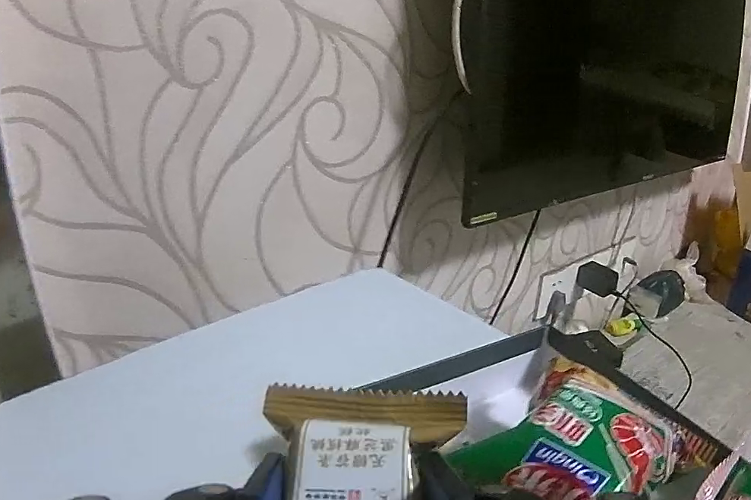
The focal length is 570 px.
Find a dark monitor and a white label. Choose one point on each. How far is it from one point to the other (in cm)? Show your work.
Dark monitor: pixel (600, 10), depth ~ 60.3 cm
White label: pixel (351, 482), depth ~ 13.4 cm
Difference in the image plane ~ 56.1 cm
Depth difference = 60.3 - 13.4 = 46.9 cm
Total distance = sqrt(difference in the image plane**2 + depth difference**2) = sqrt(56.1**2 + 46.9**2) = 73.1 cm
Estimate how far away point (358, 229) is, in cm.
64.4
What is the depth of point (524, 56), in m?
0.561
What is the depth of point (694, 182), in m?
1.203
